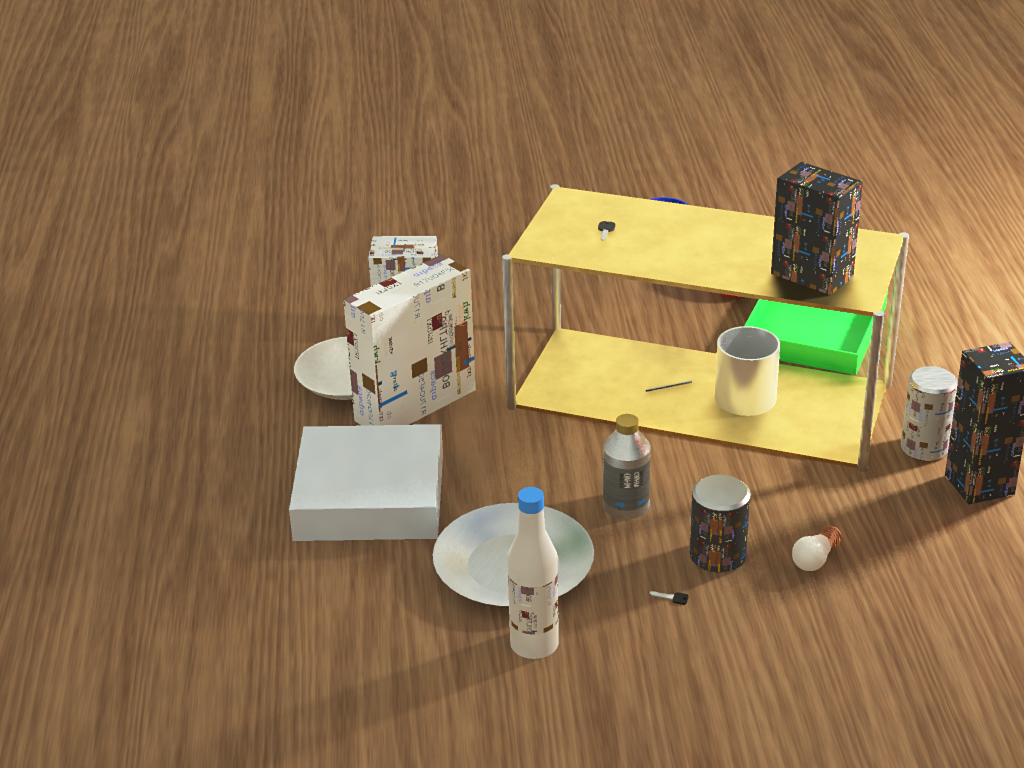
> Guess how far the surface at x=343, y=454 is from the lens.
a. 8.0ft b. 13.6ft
a
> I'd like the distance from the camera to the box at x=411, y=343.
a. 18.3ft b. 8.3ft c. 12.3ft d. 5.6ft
b
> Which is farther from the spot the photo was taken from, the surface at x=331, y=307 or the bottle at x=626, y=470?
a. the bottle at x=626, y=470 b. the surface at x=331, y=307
b
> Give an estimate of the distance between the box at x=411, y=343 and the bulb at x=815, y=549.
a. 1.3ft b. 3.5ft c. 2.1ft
c
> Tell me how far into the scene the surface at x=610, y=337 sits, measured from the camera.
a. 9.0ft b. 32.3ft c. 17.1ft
a
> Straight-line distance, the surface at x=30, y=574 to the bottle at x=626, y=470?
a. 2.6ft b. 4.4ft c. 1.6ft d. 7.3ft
a
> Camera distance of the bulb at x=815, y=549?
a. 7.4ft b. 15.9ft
a
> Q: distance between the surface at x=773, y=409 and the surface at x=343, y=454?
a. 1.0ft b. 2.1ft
b
